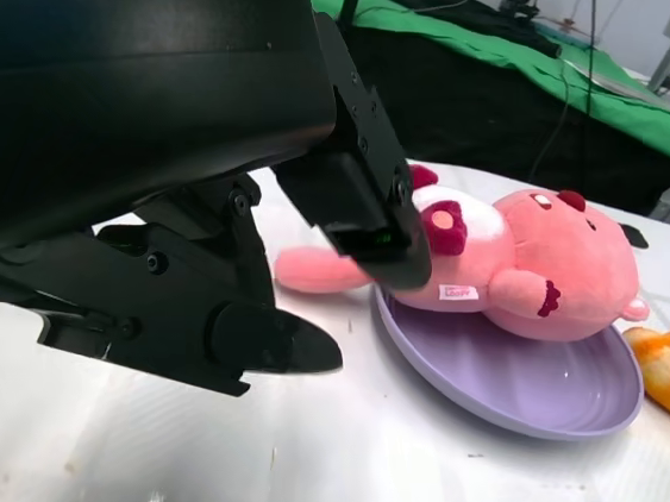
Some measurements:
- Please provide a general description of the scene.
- A black robotic gripper extends from the left over a white surface, near a pink stuffed toy lying on a shallow purple plate. Part of an orange and white object is visible at the right edge. Black and green fabric can be seen in the background.
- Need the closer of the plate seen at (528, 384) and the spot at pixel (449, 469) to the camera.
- the spot at pixel (449, 469)
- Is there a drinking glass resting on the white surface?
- No, there is no drinking glass visible on the white surface.
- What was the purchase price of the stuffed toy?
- The photo cannot show its price.
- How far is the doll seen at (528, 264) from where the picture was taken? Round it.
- 0.29m
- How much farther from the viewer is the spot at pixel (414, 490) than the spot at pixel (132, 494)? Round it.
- 0.04m
